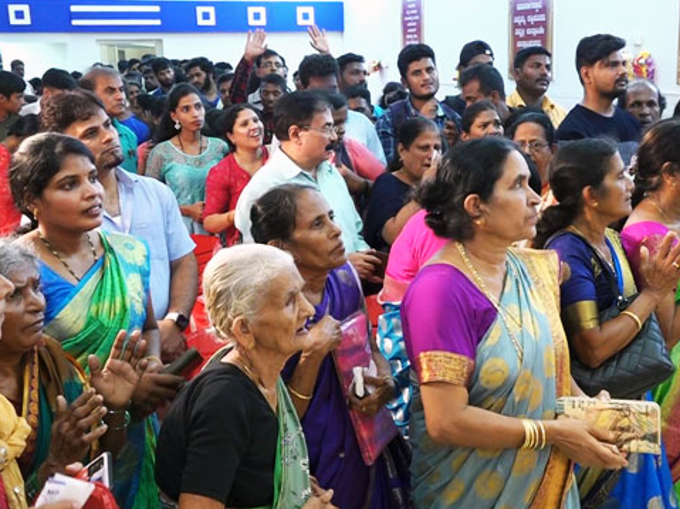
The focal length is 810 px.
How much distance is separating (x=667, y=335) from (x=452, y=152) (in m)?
0.86

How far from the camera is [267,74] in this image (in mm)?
5331

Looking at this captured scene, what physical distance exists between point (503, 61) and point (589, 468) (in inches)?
356

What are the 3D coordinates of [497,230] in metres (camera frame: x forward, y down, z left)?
(1.82, -0.05, -0.35)

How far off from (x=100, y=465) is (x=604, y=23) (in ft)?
27.5

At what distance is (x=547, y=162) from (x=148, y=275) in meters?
1.81

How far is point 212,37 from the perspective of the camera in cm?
1400

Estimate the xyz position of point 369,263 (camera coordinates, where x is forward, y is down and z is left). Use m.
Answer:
(2.70, 0.03, -0.10)

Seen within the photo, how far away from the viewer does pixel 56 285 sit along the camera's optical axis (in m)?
1.92

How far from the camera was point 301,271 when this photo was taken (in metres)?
2.01

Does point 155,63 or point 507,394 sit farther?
point 155,63

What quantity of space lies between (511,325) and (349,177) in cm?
200

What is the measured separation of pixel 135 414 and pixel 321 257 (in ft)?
1.89

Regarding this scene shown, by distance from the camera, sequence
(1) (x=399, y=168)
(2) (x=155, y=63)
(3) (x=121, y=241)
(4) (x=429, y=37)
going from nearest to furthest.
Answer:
1. (3) (x=121, y=241)
2. (1) (x=399, y=168)
3. (2) (x=155, y=63)
4. (4) (x=429, y=37)

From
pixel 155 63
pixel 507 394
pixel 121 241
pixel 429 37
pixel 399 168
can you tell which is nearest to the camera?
pixel 507 394

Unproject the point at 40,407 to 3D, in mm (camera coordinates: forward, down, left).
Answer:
(1679, 321, 627)

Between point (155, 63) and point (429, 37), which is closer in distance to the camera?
point (155, 63)

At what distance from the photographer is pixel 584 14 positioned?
29.2 ft

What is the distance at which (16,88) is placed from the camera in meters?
5.01

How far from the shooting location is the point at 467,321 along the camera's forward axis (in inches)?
69.0

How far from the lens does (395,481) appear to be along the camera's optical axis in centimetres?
205

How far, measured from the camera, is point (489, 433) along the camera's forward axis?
1.73m

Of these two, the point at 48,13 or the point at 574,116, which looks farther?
the point at 48,13
